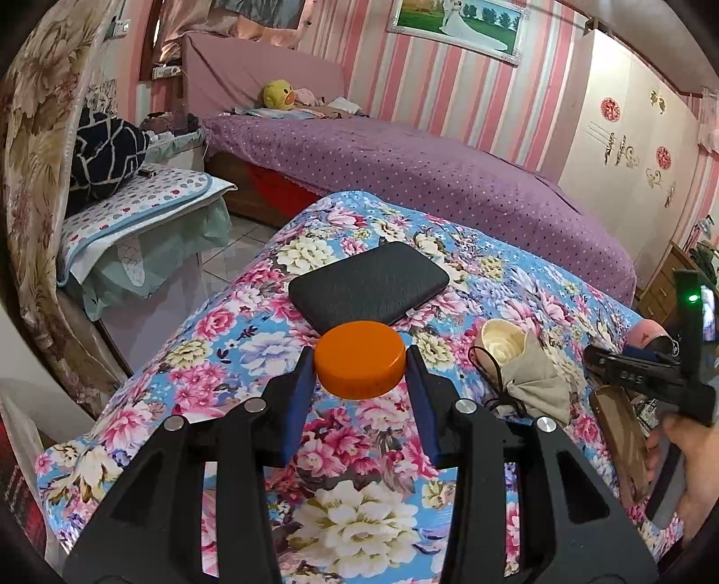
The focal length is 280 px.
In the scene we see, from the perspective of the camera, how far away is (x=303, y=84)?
1773 millimetres

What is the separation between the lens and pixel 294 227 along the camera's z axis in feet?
1.14

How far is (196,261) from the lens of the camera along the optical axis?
0.62m

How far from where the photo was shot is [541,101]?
1827 mm

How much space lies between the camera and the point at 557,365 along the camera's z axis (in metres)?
0.23

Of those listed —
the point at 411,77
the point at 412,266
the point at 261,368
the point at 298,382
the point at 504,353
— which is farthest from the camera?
the point at 411,77

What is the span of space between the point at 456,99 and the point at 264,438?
2983 millimetres

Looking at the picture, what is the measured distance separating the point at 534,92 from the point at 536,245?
227.5cm

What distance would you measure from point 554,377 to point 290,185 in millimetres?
1075

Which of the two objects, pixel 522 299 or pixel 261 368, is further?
pixel 522 299

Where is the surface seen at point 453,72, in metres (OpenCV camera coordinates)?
(0.924, -2.088, 2.005)

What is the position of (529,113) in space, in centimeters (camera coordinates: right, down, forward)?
(167.7, -169.5, 195.7)

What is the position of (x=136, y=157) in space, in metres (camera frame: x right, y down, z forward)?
(-0.479, -0.277, 0.404)

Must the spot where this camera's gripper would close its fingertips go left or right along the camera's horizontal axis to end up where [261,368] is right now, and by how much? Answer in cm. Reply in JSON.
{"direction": "left", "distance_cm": 6.6}

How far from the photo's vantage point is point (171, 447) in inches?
2.02

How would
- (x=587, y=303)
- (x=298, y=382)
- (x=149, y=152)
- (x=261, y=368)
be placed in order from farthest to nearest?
(x=149, y=152)
(x=587, y=303)
(x=261, y=368)
(x=298, y=382)

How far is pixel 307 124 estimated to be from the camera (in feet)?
3.91

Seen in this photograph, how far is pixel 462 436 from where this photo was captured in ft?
0.22

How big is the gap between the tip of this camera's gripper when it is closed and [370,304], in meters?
0.10

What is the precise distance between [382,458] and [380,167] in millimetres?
916

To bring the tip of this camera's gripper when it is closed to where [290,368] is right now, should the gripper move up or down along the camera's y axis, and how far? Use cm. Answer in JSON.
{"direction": "down", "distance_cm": 2.2}

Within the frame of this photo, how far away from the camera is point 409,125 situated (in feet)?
8.12

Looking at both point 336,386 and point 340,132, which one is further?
point 340,132

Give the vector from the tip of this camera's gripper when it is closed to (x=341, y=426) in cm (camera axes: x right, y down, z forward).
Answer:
(-1.1, 5.1, 2.4)

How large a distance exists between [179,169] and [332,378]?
662 mm

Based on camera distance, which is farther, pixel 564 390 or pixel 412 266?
pixel 412 266

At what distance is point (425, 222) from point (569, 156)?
86.90 inches
